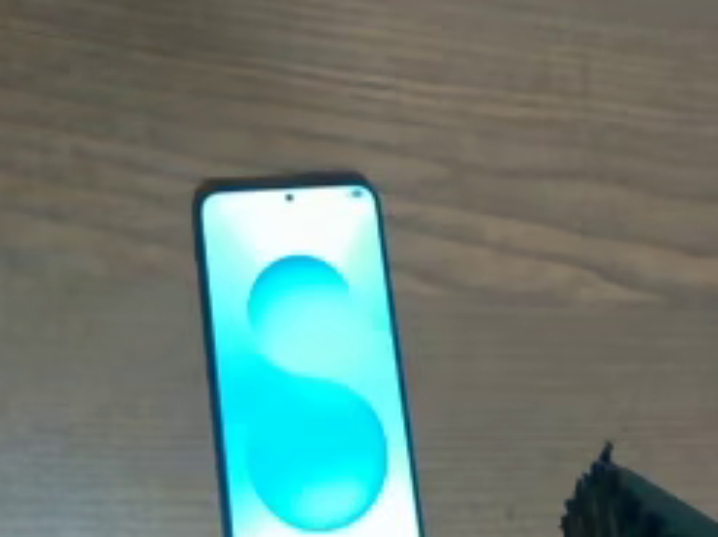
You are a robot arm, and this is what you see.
depth check: point x=507, y=381 vs point x=614, y=500, which is farther
Point x=507, y=381
Which of point x=181, y=230 and point x=643, y=375 is at the front, depth-wise?
Point x=181, y=230
Does point x=268, y=390 lie farther from the camera than point x=539, y=129?
No
In this picture, how far from the camera is point x=655, y=314? A rough figure will do. Write numbers in words.
Seventeen inches
What distance is there between point x=655, y=314 and point x=539, y=129? A rough figure will do. Write numbers in words.
Four inches
